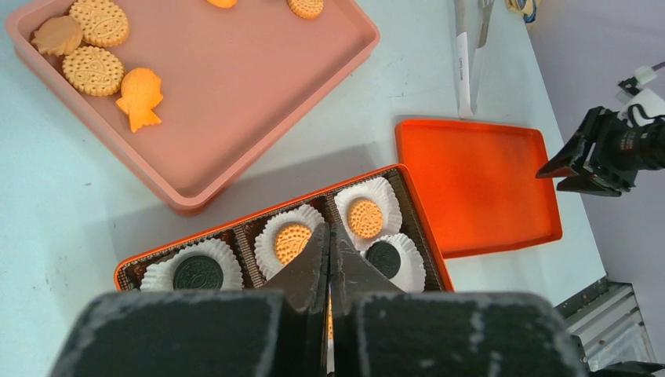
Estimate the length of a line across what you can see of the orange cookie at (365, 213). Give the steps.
Actual size ≈ 4.9 cm
Edges: (365, 199), (365, 239)
Size in the image = 239 − 199 = 40 px
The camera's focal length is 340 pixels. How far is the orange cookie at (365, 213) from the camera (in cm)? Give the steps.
Distance from the camera = focal length × actual size ÷ size in the image = 340 × 4.9 ÷ 40 = 41.7 cm
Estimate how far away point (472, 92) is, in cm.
56.9
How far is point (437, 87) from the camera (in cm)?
53.6
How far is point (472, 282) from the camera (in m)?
0.49
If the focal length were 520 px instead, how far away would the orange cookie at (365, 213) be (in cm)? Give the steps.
Distance from the camera = focal length × actual size ÷ size in the image = 520 × 4.9 ÷ 40 = 63.7 cm
